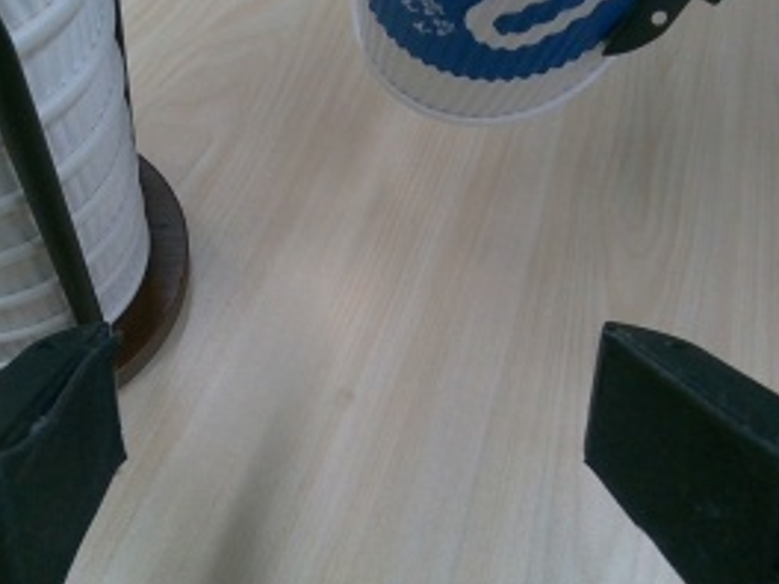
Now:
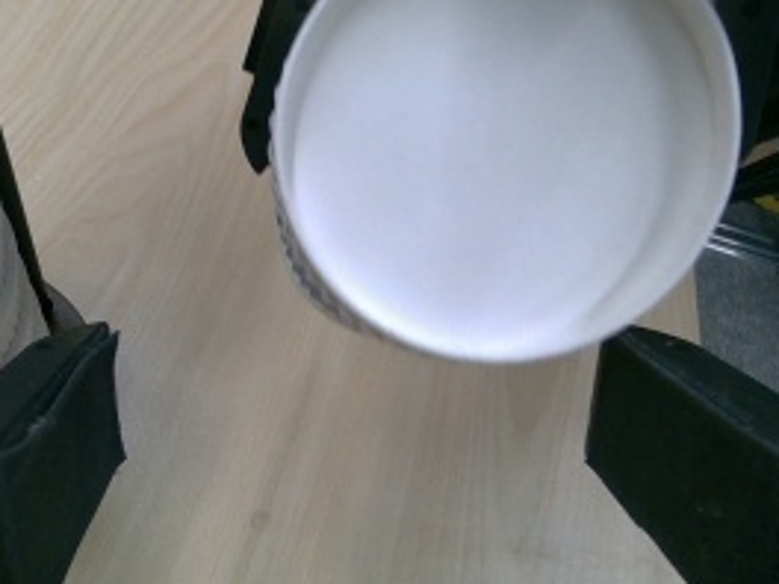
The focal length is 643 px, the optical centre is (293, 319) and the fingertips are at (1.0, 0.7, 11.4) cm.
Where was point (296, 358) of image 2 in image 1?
[388, 239]
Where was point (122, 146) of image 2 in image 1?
[211, 35]
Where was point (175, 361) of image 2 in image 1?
[261, 240]
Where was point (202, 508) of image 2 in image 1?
[284, 382]
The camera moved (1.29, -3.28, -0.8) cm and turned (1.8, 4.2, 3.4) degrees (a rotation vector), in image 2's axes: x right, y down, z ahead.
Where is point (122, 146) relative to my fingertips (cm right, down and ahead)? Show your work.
In image 1: (211, 35)
Lens distortion: small
Without the rotation = (211, 35) rotated by (-1.8, -4.2, -3.4) degrees = (148, 62)
Shift in y = 62 - 146 = -84 px
Pixels from centre = 62 - 319 = -257 px
Depth = (focal length × move down - pixels from centre × move ahead) / shift = (643 × (-3.28) - (-257) × (-0.8)) / (-84) = (-2109.04 - 205.6) / (-84) = -2314.64 / (-84) = 27.6 cm
Right of the camera = (x - centre x) × depth / focal length = (122 - 293) × 27.6 / 643 = -7.3 cm
Down from the camera = (y - centre y) × depth / focal length = (146 - 319) × 27.6 / 643 = -7.4 cm
From the fingertips = (right, down, depth) - fingertips = (-7.3, -7.4, 27.6) - (1.0, 0.7, 11.4) = (-8.3, -8.1, 16.2) cm
Would the fingertips close on that exact spot? no
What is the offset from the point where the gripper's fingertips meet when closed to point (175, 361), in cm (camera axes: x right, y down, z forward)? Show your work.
In image 1: (261, 240)
Lens distortion: small
Without the rotation = (261, 240) rotated by (-1.8, -4.2, -3.4) degrees = (210, 263)
Shift in y = 263 - 361 = -98 px
Pixels from centre = 263 - 319 = -56 px
Depth = (focal length × move down - pixels from centre × move ahead) / shift = (643 × (-3.28) - (-56) × (-0.8)) / (-98) = (-2109.04 - 44.8) / (-98) = -2153.84 / (-98) = 22.0 cm
Right of the camera = (x - centre x) × depth / focal length = (175 - 293) × 22.0 / 643 = -4.0 cm
Down from the camera = (y - centre y) × depth / focal length = (361 - 319) × 22.0 / 643 = 1.4 cm
From the fingertips = (right, down, depth) - fingertips = (-4.0, 1.4, 22.0) - (1.0, 0.7, 11.4) = (-5.0, 0.7, 10.6) cm
Would the fingertips close on that exact spot? no
